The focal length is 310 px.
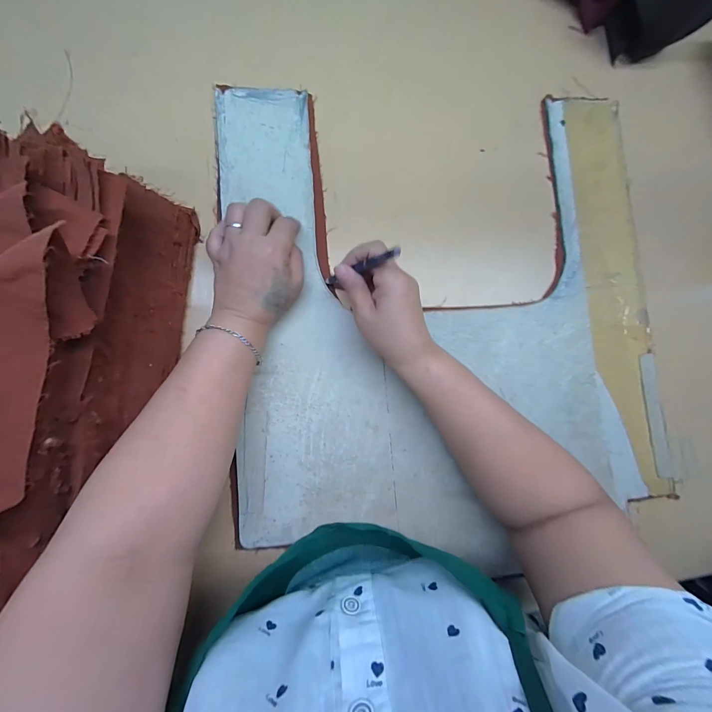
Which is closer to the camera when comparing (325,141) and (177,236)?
(177,236)

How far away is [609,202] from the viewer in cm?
37.0

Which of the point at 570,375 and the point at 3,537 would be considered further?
the point at 570,375

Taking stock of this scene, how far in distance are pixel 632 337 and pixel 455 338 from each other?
20.8cm

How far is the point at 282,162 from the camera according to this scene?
0.328 metres

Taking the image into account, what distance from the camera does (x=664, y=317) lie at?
369 millimetres

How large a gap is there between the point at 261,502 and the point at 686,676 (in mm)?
288

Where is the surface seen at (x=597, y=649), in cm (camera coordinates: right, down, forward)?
(12.4, 15.0, 16.0)

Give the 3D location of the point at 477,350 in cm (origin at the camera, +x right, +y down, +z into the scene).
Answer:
(13.1, -0.6, 33.6)

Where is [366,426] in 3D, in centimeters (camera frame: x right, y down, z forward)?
(1.1, 7.1, 31.8)

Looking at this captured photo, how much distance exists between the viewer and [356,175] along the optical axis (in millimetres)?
341

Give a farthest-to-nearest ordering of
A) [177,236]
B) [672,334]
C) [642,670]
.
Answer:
[672,334], [177,236], [642,670]

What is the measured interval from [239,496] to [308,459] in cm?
7.3

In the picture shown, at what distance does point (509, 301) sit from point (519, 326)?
1.18 inches

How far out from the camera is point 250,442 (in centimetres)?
30.2

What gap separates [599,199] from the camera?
0.368 m

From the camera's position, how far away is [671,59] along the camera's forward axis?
393 millimetres

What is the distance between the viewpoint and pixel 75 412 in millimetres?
229

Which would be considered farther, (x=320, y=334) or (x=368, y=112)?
(x=368, y=112)

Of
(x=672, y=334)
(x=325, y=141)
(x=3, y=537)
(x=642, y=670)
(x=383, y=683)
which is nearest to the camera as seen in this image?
(x=642, y=670)

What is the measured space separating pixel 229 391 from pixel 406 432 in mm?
177

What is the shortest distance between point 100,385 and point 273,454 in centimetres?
15.2

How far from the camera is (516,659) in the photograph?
16.6cm
